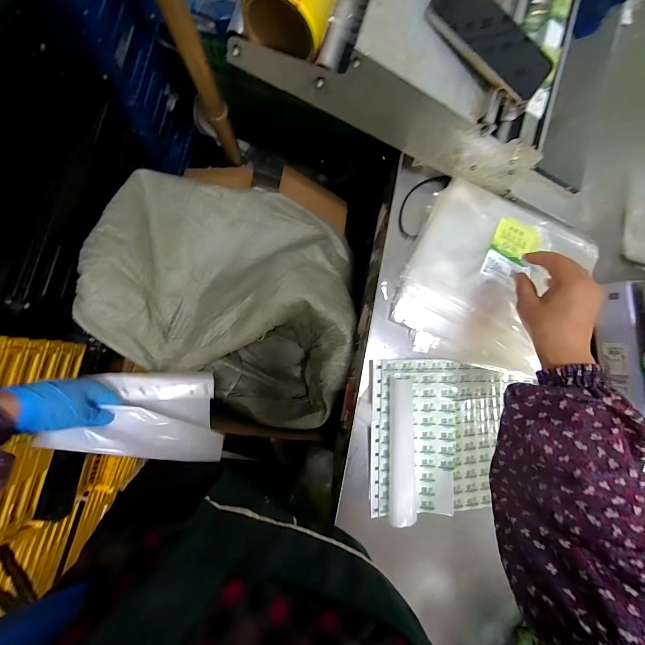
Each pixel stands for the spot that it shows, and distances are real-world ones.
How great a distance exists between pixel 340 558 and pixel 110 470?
1.000 metres

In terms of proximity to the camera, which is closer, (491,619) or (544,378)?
(544,378)

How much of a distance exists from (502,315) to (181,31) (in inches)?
21.80

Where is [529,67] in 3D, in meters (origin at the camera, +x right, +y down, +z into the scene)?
(0.266, -0.328, 0.375)

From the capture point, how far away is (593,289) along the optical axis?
300 mm

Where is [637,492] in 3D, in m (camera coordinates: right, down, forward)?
(0.276, 0.149, 0.255)

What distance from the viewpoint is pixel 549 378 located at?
1.008 ft

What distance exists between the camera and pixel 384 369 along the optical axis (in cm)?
43.3

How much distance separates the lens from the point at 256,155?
2.428 ft

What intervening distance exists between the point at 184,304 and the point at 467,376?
0.525 metres

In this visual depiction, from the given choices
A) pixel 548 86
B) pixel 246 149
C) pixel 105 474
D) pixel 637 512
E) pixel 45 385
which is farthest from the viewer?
pixel 105 474

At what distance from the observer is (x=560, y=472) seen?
0.287 metres

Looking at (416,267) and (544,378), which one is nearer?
(544,378)

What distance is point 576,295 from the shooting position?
303 mm

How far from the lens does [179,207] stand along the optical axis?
57.8cm

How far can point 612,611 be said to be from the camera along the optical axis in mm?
216

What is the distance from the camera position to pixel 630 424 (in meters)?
0.283

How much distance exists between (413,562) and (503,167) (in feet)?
2.018

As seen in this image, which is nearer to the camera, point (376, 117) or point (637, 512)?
point (637, 512)

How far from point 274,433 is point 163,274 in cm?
36.8

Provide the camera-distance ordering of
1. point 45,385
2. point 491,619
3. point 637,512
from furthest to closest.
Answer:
point 491,619 → point 45,385 → point 637,512

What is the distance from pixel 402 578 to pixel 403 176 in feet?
2.094

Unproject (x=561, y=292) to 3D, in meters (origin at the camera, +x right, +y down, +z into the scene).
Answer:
(0.255, -0.032, 0.310)
